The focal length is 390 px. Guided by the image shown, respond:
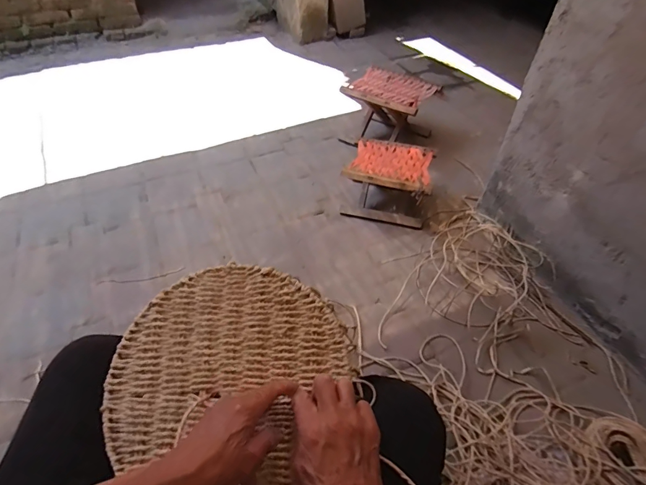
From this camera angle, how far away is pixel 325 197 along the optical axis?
4.783ft

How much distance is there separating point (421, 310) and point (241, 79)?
1814 mm

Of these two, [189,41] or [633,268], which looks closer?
[633,268]

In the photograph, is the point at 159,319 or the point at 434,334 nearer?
the point at 159,319

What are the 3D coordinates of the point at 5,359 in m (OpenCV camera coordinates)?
(-0.825, 0.303, 1.022)

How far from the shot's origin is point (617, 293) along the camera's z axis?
101.7 centimetres

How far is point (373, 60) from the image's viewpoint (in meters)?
2.35

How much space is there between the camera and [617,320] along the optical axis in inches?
40.58

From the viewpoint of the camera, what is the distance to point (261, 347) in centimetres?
46.9

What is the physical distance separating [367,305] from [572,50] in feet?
2.64

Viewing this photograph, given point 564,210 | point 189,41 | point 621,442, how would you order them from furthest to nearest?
point 189,41 > point 564,210 > point 621,442

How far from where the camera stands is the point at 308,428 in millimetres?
375

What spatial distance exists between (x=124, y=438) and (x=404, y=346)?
2.492 feet

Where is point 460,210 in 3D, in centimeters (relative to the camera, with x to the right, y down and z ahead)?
(48.6, -11.5, 139.5)

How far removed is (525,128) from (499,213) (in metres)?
0.30

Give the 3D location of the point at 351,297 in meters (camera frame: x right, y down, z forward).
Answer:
(0.084, 0.160, 1.151)

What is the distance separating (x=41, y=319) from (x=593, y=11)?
61.76 inches

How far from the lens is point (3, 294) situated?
116.0 centimetres

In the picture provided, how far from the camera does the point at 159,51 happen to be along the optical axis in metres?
2.52

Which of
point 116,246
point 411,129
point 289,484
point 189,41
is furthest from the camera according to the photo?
point 189,41

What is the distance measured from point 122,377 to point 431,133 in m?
1.64

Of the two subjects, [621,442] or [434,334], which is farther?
[434,334]

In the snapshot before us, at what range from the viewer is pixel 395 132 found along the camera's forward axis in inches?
64.66
